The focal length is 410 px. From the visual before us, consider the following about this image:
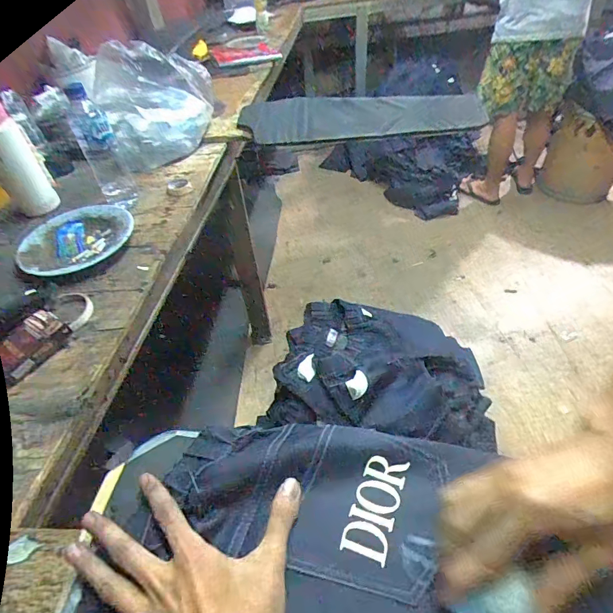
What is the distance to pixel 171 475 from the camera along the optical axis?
368 millimetres

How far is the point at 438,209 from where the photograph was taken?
2230 mm

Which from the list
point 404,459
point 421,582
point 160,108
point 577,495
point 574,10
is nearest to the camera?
point 577,495

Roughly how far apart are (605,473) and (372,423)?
695mm

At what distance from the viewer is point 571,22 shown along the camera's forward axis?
5.507ft

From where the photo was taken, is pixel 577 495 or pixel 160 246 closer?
pixel 577 495

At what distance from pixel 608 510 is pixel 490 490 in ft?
0.223

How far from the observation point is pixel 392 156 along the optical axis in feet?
6.878

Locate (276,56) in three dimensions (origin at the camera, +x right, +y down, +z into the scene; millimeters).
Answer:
(-120, -1017, 1654)

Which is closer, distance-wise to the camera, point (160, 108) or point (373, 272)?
point (160, 108)

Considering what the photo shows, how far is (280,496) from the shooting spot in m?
0.346

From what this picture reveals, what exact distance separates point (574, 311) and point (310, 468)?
5.524ft

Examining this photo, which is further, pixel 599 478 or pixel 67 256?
pixel 67 256

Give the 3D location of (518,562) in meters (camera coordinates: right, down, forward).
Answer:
(0.137, 0.167, 0.264)

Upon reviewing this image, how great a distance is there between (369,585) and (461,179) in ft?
7.200

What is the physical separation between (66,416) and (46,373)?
8.2cm

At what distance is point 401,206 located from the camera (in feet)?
7.095

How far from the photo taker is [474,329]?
5.293 feet

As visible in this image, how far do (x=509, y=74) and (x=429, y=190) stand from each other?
1.982 ft

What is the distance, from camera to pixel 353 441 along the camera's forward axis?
378mm

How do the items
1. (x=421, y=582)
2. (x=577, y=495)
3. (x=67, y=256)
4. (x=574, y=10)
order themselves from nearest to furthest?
1. (x=577, y=495)
2. (x=421, y=582)
3. (x=67, y=256)
4. (x=574, y=10)

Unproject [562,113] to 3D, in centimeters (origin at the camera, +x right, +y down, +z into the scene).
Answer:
(131.0, -98.7, 207.8)

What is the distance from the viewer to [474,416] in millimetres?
984
